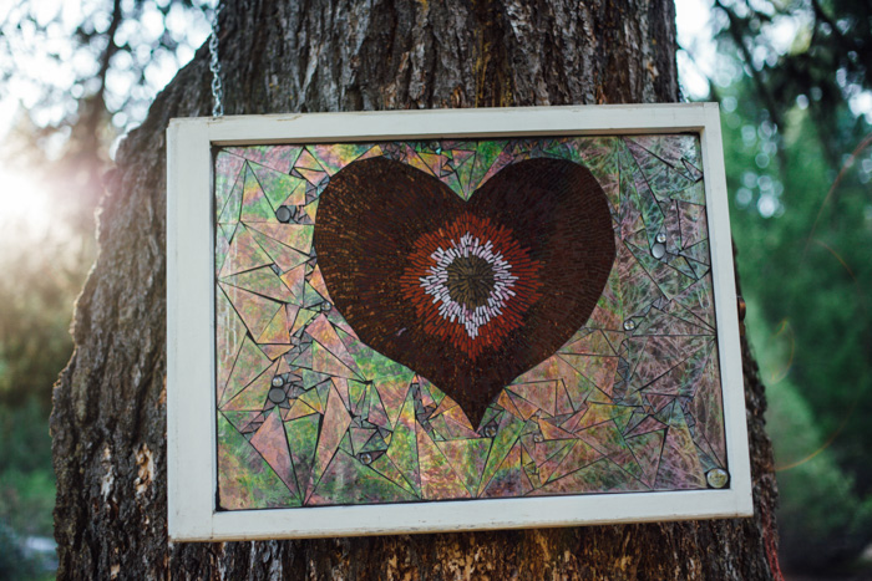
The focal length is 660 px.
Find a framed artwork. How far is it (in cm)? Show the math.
Position in the image: (451, 322)
Opposite edges: (172, 332), (735, 312)
Size in pixels = √((735 - 172)² + (332 - 312)²) = 563 px
Actual size ≈ 70.0 cm
Distance from the camera = focal length · actual size / size in pixels = 660 · 70.0 / 563 = 82.1 cm
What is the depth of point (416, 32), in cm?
93.2
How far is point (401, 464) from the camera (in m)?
0.797
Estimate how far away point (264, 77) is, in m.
1.000
